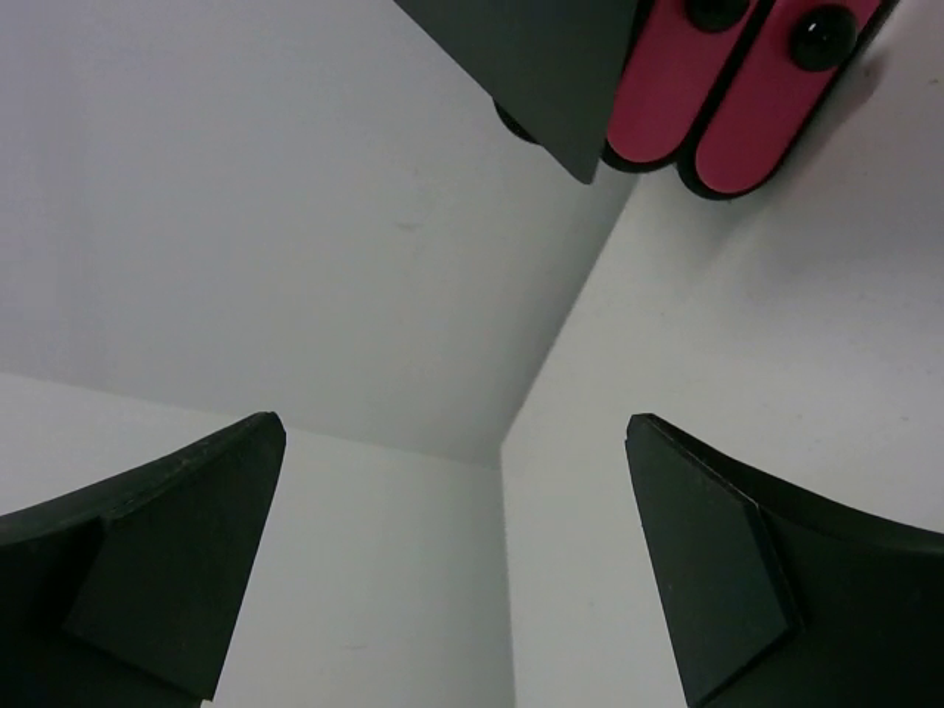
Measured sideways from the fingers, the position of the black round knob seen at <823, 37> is 6.9 inches to the right.
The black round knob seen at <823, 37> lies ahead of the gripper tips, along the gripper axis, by 8.4 inches.
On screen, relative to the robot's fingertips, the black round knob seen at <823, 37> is higher.
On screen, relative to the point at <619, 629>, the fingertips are higher.
